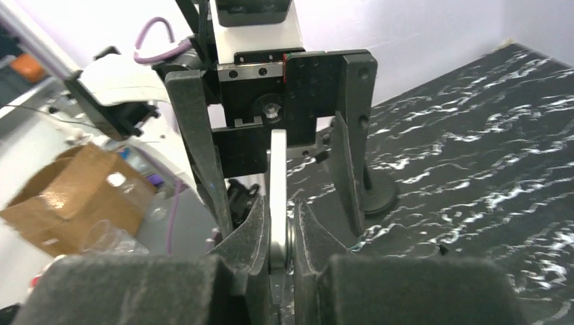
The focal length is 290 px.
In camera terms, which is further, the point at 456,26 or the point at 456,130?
the point at 456,26

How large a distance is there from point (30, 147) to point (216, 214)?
1.43 m

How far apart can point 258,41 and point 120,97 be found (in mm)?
309

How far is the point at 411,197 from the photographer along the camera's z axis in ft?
1.88

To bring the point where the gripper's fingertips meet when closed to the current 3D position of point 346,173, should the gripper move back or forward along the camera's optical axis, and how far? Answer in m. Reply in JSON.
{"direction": "forward", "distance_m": 0.053}

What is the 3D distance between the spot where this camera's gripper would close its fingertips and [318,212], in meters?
0.50

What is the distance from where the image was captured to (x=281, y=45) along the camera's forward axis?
0.20m

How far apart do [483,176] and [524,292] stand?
60.8 centimetres

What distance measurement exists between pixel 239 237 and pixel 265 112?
14.3 centimetres

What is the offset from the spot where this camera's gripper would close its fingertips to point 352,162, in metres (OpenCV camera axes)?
(0.046, -0.022, 0.050)

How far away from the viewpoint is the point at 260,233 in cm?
9.6

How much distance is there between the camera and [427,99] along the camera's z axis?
740 mm

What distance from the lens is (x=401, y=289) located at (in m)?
0.03

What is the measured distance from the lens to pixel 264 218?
0.11 metres

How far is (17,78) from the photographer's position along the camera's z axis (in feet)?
3.32

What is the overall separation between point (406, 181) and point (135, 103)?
52.6 centimetres

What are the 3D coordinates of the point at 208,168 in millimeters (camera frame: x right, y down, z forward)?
(-51, 2, 187)

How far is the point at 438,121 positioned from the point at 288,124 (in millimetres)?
576

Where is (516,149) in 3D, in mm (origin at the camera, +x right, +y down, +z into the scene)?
(432, -29, 545)

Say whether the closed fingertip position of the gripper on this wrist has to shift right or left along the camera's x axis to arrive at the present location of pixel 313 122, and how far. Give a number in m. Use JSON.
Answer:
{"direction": "right", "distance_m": 0.022}

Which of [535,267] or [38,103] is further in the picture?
[38,103]

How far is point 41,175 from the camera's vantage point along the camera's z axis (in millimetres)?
800

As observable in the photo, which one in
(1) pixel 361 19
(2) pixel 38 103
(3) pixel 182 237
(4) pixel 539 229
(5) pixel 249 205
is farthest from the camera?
(2) pixel 38 103

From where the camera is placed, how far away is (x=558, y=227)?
432mm

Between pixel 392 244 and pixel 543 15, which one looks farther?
pixel 543 15

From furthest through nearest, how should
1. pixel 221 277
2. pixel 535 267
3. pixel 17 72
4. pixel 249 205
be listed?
pixel 17 72 > pixel 249 205 > pixel 535 267 > pixel 221 277

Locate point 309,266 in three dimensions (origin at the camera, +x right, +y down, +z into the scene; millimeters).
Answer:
(5, 23, 67)
